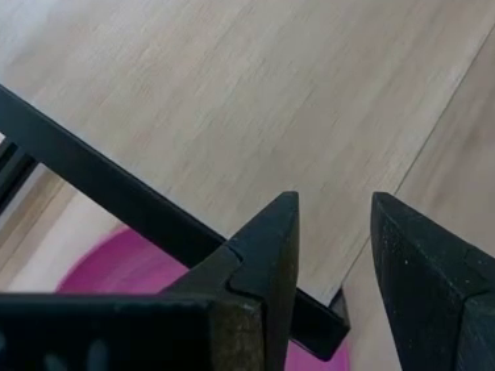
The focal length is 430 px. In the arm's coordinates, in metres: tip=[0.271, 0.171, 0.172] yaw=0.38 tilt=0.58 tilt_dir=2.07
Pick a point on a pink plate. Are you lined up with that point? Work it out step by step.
Pink plate: pixel (124, 267)
Going straight down, the gripper lands at: (339, 218)
Error right in the image ~ -0.143 m
Error up in the image ~ -0.026 m
Image right, in the arm's axes = (cos(yaw), sin(yaw)) = (cos(0.38), sin(0.38)) = (0.929, 0.371)
Image up, in the arm's axes = (-sin(yaw), cos(yaw)) = (-0.371, 0.929)
Move = error right * image right + error up * image up = -0.143 * (0.929, 0.371) + (-0.026) * (-0.371, 0.929) = (-0.123, -0.077) m
Target = tip + move = (0.271, 0.171) + (-0.123, -0.077) = (0.148, 0.094) m
Distance to move = sqrt((-0.123)**2 + (-0.077)**2) = 0.145 m
Lined up (within 0.02 m)? 0.145 >= 0.02, so no
